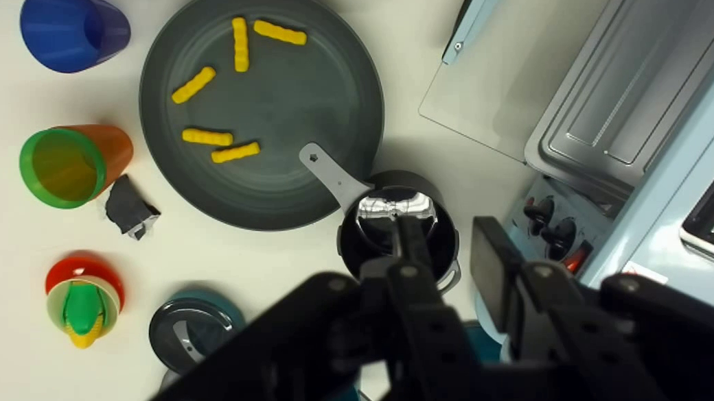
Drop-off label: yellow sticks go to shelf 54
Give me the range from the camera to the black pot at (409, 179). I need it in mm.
521 mm, roughly.
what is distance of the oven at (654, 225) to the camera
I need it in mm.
Somewhere near 340 mm.
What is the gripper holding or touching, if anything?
The gripper is over the black pot, but it isn't clear from this view whether it is touching or holding anything.
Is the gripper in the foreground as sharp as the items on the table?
No, the dark gripper in the foreground looks blurrier than the items on the table.
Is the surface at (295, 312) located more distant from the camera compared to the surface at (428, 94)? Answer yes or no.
No.
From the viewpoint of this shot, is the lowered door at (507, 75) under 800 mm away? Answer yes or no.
Yes.
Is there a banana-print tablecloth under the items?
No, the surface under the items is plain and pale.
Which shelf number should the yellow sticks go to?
The yellow sticks should go to shelf 54.
